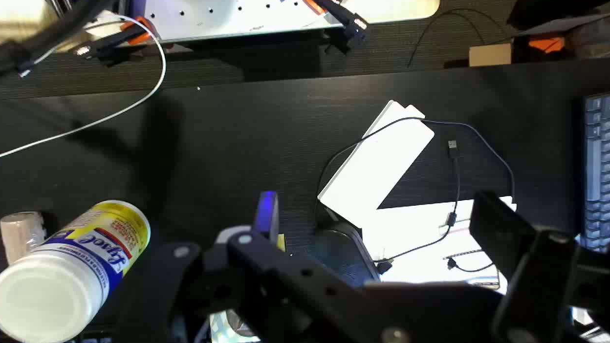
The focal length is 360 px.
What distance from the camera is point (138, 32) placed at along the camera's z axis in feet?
1.606

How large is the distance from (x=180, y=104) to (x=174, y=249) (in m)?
0.504

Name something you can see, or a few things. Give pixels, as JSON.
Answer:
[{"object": "white cable", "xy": [126, 109]}]

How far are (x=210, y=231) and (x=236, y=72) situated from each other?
839mm

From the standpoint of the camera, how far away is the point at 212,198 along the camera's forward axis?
0.611 meters

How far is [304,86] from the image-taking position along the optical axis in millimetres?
578

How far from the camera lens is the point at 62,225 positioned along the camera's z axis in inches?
23.57

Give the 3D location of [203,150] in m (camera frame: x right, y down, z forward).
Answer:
(-0.167, -0.035, 0.589)

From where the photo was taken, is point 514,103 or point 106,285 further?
point 514,103

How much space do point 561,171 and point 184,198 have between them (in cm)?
67.8

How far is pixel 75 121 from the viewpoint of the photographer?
1.840ft

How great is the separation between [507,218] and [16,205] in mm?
706

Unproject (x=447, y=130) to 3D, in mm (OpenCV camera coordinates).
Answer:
(246, -71, 615)

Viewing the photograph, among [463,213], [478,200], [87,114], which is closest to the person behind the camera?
[478,200]

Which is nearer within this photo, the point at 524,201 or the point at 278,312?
the point at 278,312

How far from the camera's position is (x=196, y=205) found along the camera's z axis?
0.612 metres

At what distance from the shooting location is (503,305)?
0.079m

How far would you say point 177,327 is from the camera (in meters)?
0.082
